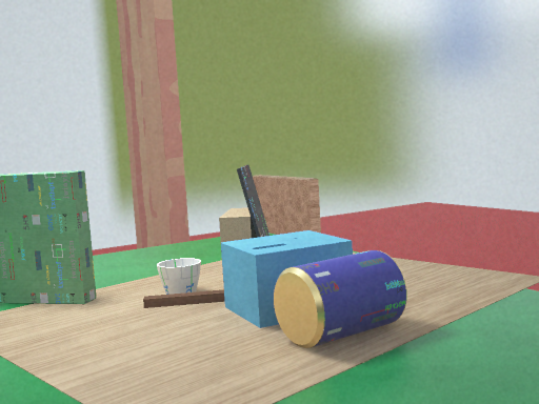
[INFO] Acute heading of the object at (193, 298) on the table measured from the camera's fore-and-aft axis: 85°
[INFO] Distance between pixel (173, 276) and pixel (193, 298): 42 mm
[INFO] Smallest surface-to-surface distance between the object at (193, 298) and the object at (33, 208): 80 mm
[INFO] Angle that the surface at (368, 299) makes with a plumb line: 6°
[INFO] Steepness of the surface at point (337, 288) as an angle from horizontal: 59°
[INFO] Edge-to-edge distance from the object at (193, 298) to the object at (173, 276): 14 mm
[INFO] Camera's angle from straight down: 84°
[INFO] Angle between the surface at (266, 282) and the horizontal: 90°
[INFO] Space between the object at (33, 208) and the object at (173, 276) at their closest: 81 mm
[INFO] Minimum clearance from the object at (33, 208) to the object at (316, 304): 288 mm
